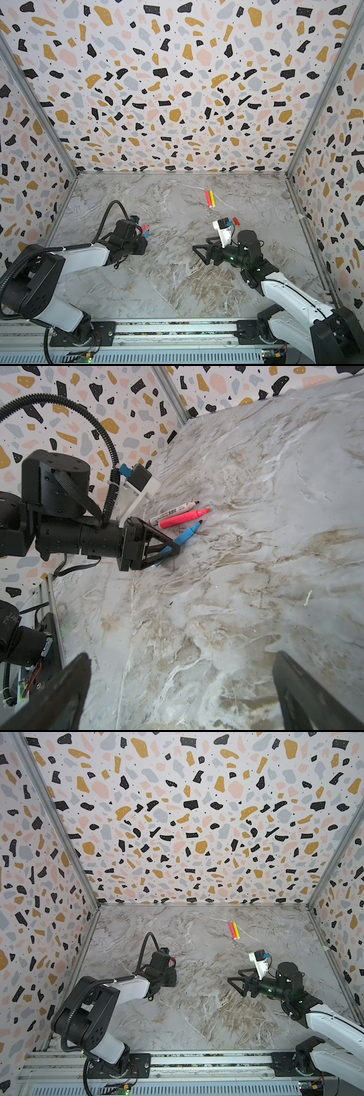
Laterally, the blue pen seen at (187, 533) lies away from the gripper tips by 1.3 centimetres right.
